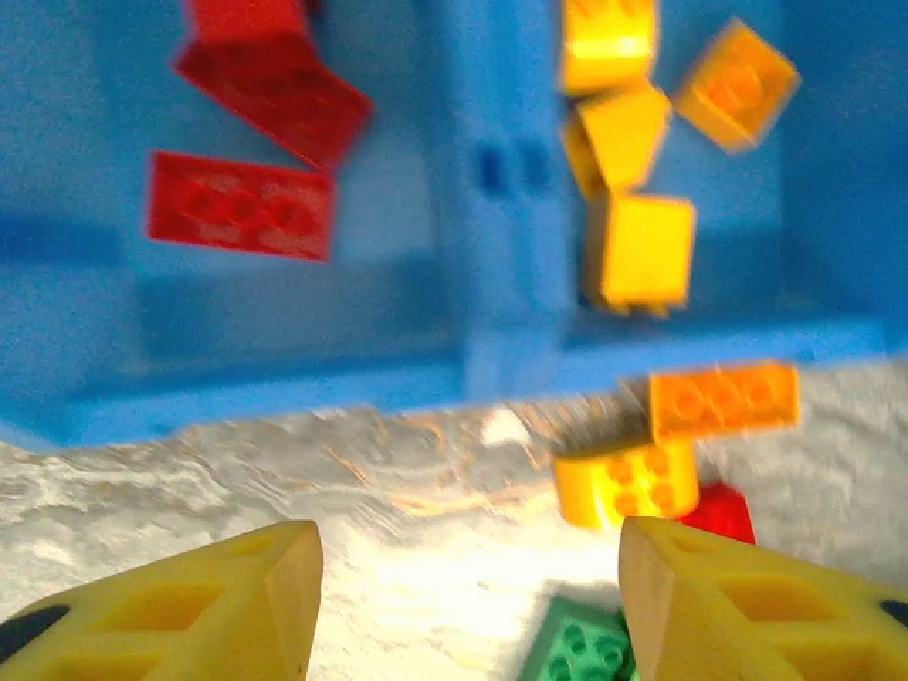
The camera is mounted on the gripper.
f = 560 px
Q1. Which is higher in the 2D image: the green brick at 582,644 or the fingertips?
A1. the fingertips

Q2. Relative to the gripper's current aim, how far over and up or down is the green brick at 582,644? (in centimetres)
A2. right: 5.0 and down: 15.1

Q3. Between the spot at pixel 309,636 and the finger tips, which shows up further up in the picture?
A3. the finger tips

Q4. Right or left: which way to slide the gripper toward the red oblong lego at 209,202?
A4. left

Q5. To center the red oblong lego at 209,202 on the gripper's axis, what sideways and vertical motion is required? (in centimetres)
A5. left: 9.5 and up: 3.0

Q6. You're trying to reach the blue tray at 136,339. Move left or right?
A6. left

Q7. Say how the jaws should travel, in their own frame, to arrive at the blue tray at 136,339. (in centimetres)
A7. left: 13.4, down: 2.4 and forward: 13.2

